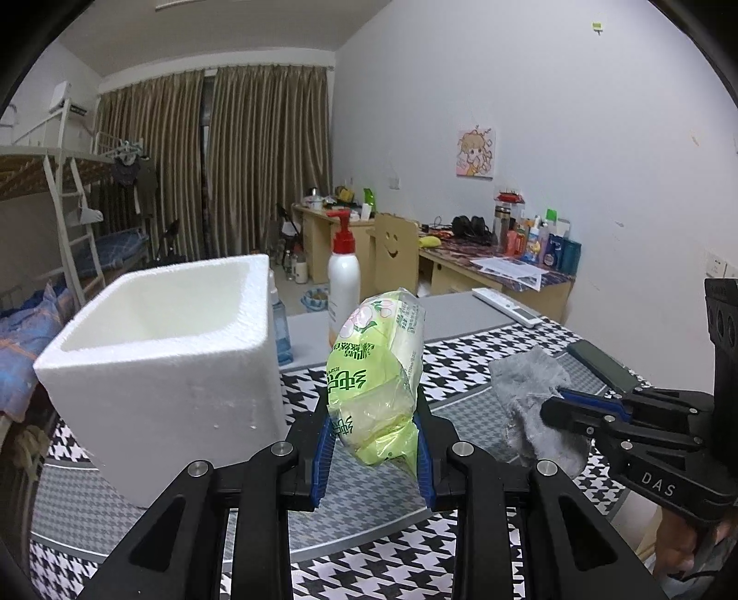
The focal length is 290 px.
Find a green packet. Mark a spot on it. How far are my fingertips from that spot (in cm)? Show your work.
Where the fingertips would meet: pixel (370, 395), depth: about 13.1 cm
Green packet: pixel (375, 361), depth: about 10.7 cm
Forward = object depth - fingertip depth = 10.7 - 13.1 = -2.4 cm
Right of the fingertips: about 0.2 cm
Down from the fingertips: about -1.9 cm
Straight-line distance = sqrt(forward^2 + right^2 + down^2) = sqrt((-2.4)^2 + 0.2^2 + (-1.9)^2) = 3.1 cm
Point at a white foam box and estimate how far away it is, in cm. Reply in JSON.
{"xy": [162, 375], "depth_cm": 11.1}
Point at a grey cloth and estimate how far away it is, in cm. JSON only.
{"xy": [524, 380], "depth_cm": 17.1}
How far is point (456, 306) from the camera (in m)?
0.59
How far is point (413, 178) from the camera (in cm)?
194.7
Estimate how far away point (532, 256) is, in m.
1.09
